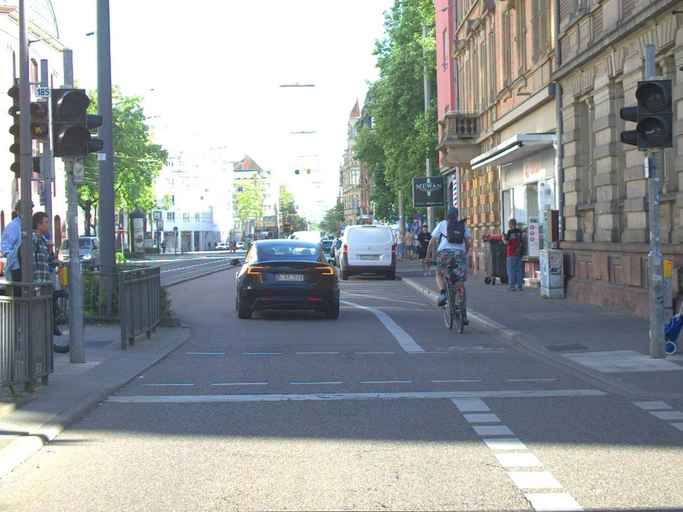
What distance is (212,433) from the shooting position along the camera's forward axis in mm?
10620

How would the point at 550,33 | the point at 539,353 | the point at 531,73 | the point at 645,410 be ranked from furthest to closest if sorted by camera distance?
1. the point at 531,73
2. the point at 550,33
3. the point at 539,353
4. the point at 645,410

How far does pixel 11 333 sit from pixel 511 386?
4632mm

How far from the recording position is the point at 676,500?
7844 mm

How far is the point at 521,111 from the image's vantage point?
3894 cm

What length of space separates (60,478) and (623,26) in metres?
18.7

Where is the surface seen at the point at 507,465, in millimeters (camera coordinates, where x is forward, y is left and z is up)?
(9134, -1039, -1298)

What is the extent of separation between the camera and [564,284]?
30.4 metres

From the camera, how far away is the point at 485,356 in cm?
1739

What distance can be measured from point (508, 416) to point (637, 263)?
46.1 feet

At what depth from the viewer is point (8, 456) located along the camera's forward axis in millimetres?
8780

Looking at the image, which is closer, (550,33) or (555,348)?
(555,348)

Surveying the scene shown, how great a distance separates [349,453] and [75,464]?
1776 mm

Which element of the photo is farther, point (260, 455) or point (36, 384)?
point (36, 384)

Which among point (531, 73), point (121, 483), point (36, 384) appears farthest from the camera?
point (531, 73)

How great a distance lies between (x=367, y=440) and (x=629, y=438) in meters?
1.81

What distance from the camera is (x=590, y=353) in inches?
688

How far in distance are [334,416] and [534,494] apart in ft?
11.7

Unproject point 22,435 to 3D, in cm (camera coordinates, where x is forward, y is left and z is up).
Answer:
(998, 217, -122)

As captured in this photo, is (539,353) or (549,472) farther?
(539,353)

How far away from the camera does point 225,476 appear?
349 inches

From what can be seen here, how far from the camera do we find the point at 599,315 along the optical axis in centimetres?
2352

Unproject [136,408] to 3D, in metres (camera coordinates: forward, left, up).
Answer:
(12.26, 1.72, -1.27)
